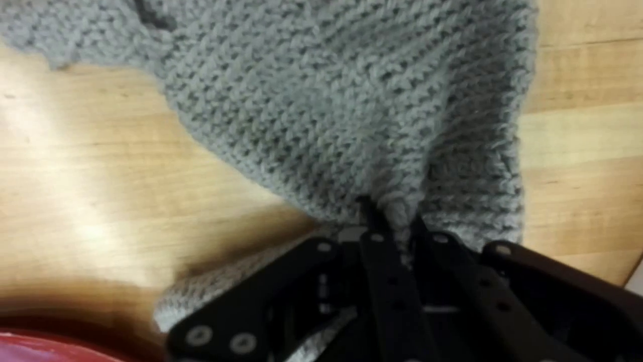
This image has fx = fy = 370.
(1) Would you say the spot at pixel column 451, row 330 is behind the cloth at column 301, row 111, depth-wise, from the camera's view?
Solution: no
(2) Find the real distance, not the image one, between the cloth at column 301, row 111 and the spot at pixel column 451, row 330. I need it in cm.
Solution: 10.2
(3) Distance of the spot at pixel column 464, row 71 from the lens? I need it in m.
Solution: 0.146
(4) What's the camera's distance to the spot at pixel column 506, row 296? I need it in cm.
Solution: 9.1
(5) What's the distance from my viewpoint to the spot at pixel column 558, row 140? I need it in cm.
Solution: 16.9
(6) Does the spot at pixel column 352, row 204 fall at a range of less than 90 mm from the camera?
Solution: no
